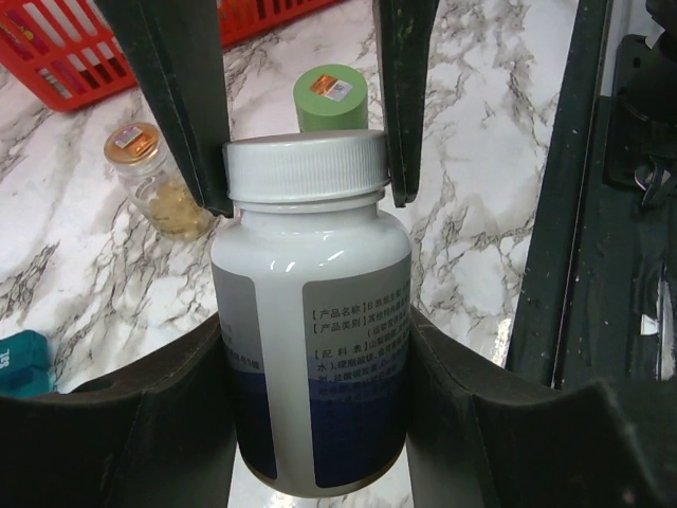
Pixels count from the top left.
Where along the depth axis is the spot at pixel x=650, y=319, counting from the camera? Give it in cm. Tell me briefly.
29.6 cm or so.
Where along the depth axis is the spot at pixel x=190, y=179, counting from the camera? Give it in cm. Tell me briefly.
8.9 cm or so.
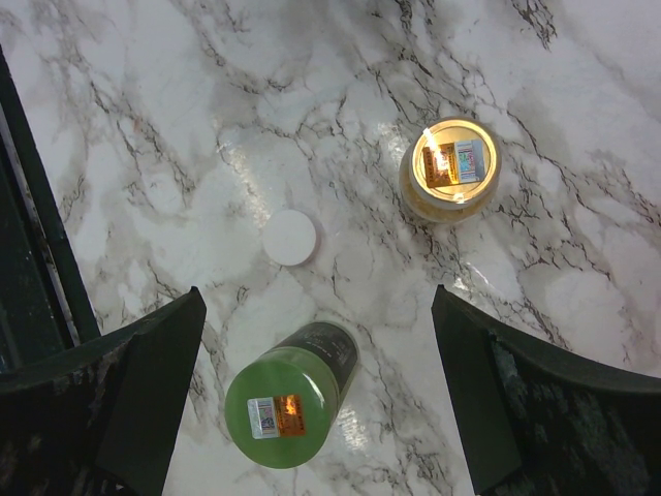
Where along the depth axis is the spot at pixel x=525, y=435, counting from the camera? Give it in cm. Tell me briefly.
7.9 cm or so.
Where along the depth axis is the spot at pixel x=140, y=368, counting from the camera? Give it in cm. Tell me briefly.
10.2 cm or so.
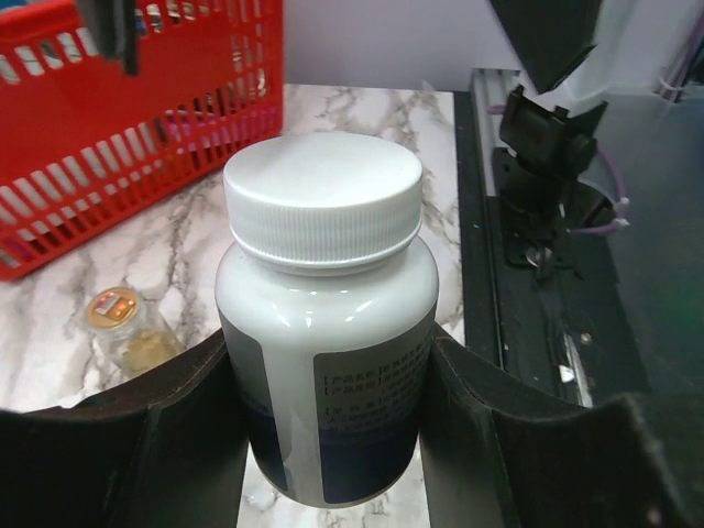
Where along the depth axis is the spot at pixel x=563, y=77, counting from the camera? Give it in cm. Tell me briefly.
9.8 cm or so.
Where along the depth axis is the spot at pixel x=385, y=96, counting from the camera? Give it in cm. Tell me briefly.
66.9 cm or so.
